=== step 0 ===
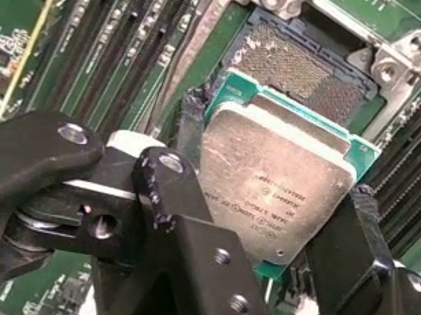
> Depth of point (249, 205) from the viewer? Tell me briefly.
The depth is 144 millimetres.
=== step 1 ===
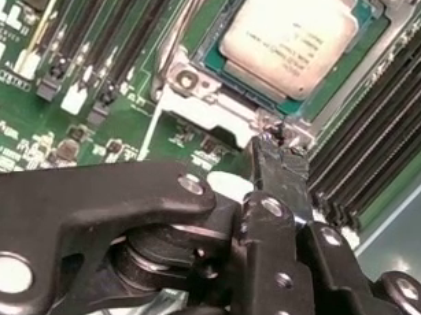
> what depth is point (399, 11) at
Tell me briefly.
It's 211 millimetres away.
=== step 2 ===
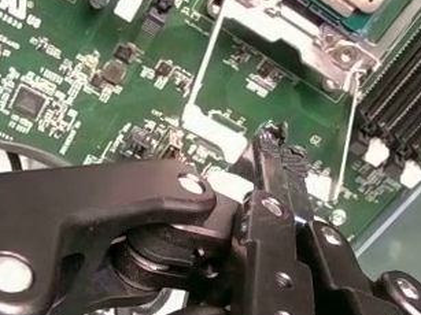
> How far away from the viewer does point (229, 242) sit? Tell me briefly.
115 millimetres, roughly.
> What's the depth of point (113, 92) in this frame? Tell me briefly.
Maybe 225 millimetres.
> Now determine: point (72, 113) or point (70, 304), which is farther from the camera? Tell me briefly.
I'd go with point (72, 113).
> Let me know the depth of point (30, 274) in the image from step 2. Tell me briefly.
The depth is 71 millimetres.
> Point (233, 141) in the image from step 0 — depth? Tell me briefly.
136 millimetres, roughly.
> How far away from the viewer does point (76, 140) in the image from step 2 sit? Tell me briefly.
That's 234 millimetres.
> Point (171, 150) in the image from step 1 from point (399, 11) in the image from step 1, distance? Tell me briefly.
It comes to 108 millimetres.
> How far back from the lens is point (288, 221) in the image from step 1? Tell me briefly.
It's about 121 millimetres away.
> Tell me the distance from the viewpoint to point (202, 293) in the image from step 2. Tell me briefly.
The depth is 116 millimetres.
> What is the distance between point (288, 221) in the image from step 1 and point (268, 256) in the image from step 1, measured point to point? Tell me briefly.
Around 23 millimetres.
